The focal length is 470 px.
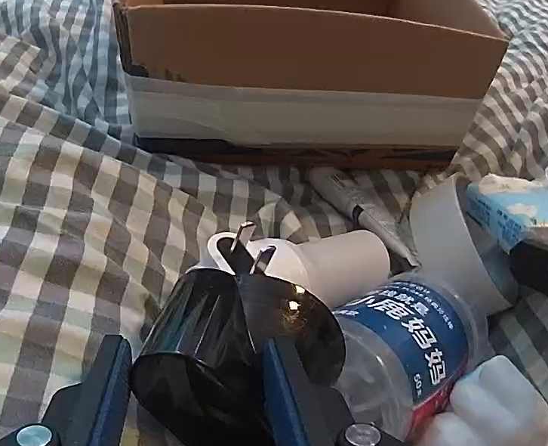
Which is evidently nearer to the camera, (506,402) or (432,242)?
(506,402)

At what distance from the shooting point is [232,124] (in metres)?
0.256

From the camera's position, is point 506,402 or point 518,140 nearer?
point 506,402

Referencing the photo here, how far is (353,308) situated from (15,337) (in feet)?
0.391

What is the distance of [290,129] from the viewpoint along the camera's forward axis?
26.4 cm

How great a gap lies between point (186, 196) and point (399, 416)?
0.468 feet

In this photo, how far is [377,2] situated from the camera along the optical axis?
388 millimetres

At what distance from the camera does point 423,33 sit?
22.3 centimetres

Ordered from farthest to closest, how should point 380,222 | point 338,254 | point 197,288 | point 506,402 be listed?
1. point 380,222
2. point 338,254
3. point 506,402
4. point 197,288

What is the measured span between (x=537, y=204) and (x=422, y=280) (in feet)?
0.216

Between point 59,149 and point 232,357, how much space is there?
0.126m

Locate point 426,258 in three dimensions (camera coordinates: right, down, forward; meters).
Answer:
(0.076, 0.017, 0.220)

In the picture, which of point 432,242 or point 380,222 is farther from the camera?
point 380,222

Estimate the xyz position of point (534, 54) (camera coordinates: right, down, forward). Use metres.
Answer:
(0.262, -0.162, 0.385)

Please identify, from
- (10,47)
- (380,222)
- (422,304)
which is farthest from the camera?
(10,47)

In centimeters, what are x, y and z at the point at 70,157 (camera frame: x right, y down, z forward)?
(-8.6, -2.8, 18.4)

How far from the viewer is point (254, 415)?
0.107 m

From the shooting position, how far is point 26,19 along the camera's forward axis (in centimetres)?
32.9

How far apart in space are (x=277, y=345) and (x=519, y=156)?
0.257 metres

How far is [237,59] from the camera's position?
224 mm

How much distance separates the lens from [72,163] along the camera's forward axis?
0.602ft

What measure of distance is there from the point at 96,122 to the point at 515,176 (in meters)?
0.282

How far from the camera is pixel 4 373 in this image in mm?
103
